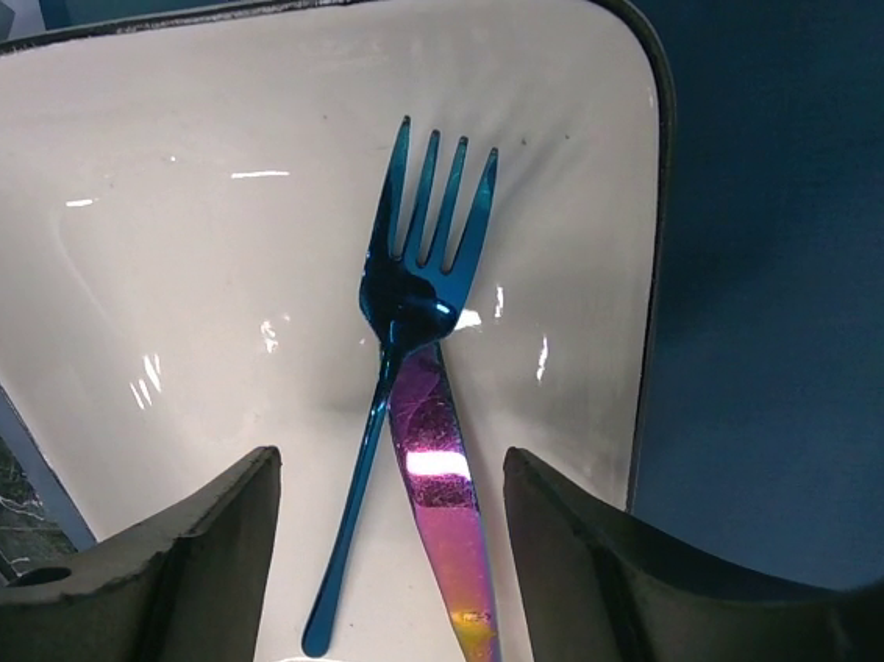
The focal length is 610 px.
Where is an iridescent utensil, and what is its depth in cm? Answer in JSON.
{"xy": [427, 436], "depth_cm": 15.4}
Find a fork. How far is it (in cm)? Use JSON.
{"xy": [413, 297], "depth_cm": 13.6}
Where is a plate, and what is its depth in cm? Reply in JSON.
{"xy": [135, 203], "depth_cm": 13.2}
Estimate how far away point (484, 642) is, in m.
0.197
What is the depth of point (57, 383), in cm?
15.8
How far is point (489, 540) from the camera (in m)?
0.180
